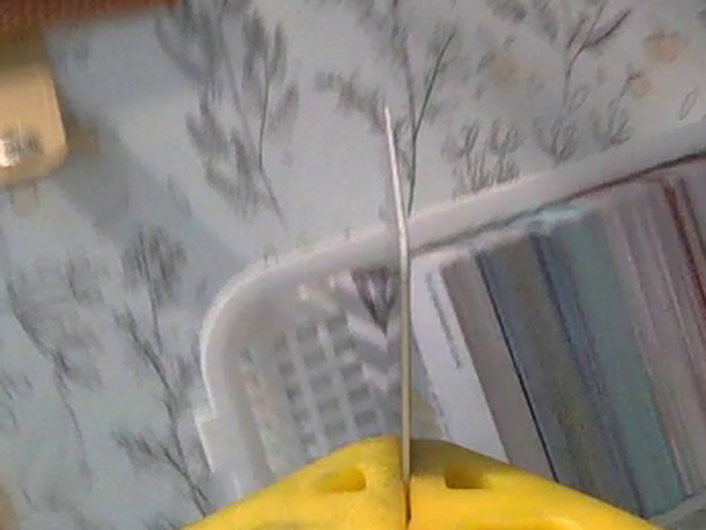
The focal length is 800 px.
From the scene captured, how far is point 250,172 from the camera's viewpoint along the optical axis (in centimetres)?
23.4

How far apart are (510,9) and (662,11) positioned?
63 mm

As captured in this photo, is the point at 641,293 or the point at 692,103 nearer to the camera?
the point at 641,293

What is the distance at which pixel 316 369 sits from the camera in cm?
24.0

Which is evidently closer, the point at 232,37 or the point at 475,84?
the point at 232,37

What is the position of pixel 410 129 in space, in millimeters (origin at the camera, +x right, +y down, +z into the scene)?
(18, -43, 248)

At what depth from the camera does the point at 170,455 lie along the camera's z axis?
23.1 cm

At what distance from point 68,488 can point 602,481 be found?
0.459 feet

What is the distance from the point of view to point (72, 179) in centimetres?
21.9

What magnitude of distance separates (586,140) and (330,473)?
211mm

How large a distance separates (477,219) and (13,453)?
0.445 ft

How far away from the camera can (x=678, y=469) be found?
214mm

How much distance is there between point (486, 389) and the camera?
0.196 meters

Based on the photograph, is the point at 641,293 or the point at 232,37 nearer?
the point at 641,293

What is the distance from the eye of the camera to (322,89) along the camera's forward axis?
0.239 meters

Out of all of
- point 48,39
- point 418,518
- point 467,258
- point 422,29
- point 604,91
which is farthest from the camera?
point 604,91

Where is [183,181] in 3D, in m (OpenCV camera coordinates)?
(-0.048, -0.024, 0.228)

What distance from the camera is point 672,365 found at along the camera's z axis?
213mm

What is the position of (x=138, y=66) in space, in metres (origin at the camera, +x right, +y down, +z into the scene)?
(-0.060, -0.056, 0.223)

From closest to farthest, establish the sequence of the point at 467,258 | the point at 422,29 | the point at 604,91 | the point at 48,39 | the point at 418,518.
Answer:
the point at 418,518 → the point at 467,258 → the point at 48,39 → the point at 422,29 → the point at 604,91

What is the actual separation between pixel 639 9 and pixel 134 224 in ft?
0.617

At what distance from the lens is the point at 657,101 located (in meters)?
0.277

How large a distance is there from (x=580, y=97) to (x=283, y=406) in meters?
0.141
